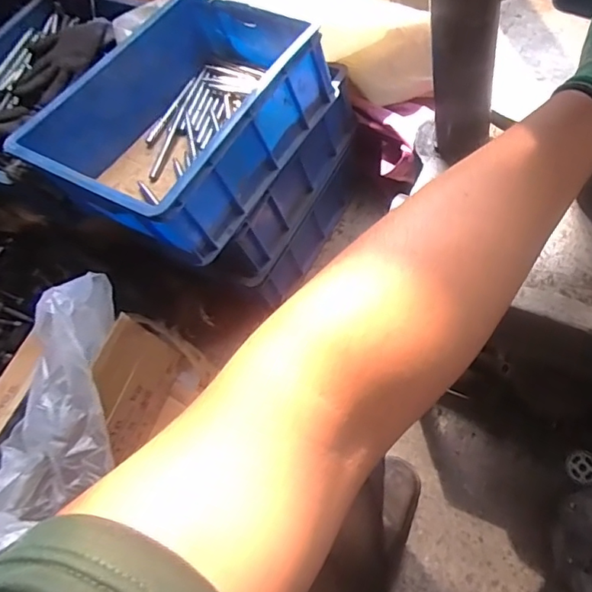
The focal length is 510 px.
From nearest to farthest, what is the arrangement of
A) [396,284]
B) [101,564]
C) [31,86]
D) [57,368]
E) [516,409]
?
[101,564]
[396,284]
[57,368]
[516,409]
[31,86]

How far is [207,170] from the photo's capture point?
2.292 feet

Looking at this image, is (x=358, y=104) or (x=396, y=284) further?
(x=358, y=104)

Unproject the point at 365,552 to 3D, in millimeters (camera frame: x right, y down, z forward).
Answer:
(68, 218, 458)

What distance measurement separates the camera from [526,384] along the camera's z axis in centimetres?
79.8

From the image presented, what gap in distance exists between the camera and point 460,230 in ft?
0.825

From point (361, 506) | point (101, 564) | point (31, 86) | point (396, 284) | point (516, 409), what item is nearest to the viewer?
point (101, 564)

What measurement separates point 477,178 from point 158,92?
78.9 cm

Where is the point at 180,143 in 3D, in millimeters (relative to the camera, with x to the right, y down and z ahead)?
(-179, -263, 897)

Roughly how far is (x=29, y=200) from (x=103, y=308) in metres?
0.248

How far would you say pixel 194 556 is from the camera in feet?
0.696

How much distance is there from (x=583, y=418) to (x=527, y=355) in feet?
0.417

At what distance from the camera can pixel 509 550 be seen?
30.03 inches

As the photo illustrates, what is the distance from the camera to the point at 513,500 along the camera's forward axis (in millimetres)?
810

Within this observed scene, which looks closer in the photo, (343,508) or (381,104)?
(343,508)

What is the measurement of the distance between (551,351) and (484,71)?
0.499 m

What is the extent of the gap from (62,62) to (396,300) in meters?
0.935

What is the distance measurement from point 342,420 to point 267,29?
77.8cm

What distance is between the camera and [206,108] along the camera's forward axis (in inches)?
35.61

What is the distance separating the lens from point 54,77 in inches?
37.53

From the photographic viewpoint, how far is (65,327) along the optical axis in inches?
26.29

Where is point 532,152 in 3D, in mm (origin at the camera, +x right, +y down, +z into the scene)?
(141, -85, 269)
